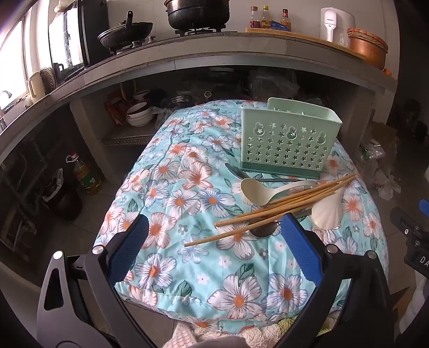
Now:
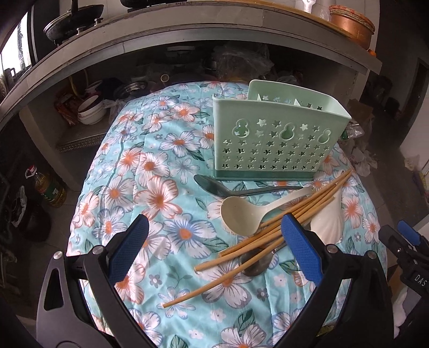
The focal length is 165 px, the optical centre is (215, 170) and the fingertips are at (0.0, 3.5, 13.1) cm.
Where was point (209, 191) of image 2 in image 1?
[235, 175]
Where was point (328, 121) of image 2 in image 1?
[322, 125]
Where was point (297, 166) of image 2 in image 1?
[303, 164]
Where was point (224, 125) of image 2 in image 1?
[247, 126]
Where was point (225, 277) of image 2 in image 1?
[236, 231]
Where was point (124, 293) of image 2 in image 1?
[153, 239]
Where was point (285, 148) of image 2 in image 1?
[291, 146]
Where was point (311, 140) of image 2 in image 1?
[311, 141]
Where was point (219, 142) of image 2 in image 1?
[244, 139]
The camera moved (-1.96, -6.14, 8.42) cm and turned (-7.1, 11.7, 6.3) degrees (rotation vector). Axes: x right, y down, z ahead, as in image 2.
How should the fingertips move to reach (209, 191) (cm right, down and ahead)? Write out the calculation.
Same point in image 1: (235, 175)
Lens distortion: small
With the camera's turn undone = (235, 175) rotated by (7.1, -11.7, -6.3) degrees = (201, 154)
Parallax in y = 154 - 191 = -37 px
Pixels from centre = 154 - 170 = -16 px
Depth = (focal length * move down - pixels from centre * move ahead) / parallax = (165 * (-6.14) - (-16) * 8.42) / (-37) = (-1013.1 - (-134.72)) / (-37) = -878.38 / (-37) = 23.7 cm
Right of the camera = (x - centre x) * depth / focal length = (209 - 215) * 23.7 / 165 = -0.9 cm
Down from the camera = (y - centre y) * depth / focal length = (191 - 170) * 23.7 / 165 = 3.0 cm
From the fingertips = (right, down, depth) - fingertips = (-0.9, 3.0, 23.7) - (0.0, 3.5, 13.1) = (-0.9, -0.5, 10.6) cm
Between the fingers? no
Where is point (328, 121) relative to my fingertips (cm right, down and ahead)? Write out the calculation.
Same point in image 1: (322, 125)
Lens distortion: large, but it has little effect on this depth
With the camera's turn undone = (322, 125) rotated by (7.1, -11.7, -6.3) degrees = (277, 99)
Parallax in x = 277 - 328 = -51 px
Pixels from centre = 277 - 215 = 62 px
Depth = (focal length * move right - pixels from centre * move ahead) / parallax = (165 * (-1.96) - 62 * 8.42) / (-51) = (-323.4 - 522.04) / (-51) = -845.44 / (-51) = 16.6 cm
Right of the camera: about 14.3 cm
Down from the camera: about -6.2 cm
From the fingertips = (right, down, depth) - fingertips = (14.3, -6.2, 16.6) - (0.0, 3.5, 13.1) = (14.3, -9.7, 3.5) cm
Between the fingers? no
